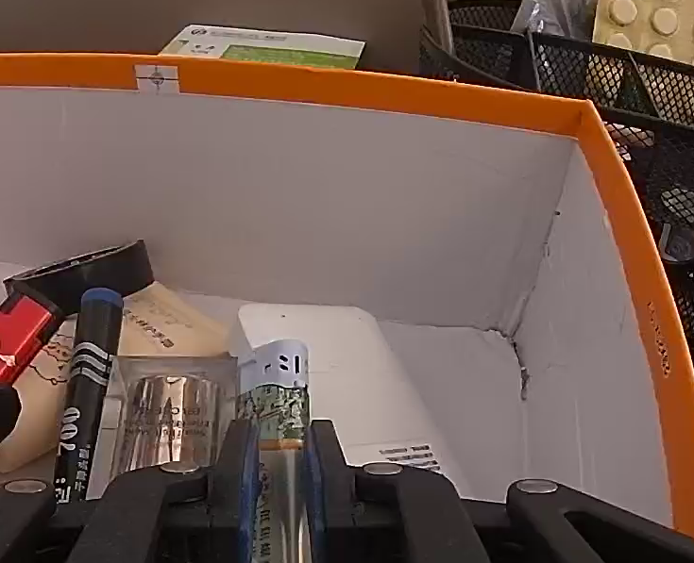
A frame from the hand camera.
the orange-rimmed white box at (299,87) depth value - 22 centimeters.
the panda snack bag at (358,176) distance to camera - Not in this picture.
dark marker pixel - (87,389)
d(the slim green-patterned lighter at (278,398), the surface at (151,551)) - 8 centimeters.
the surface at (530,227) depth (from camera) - 24 centimeters.
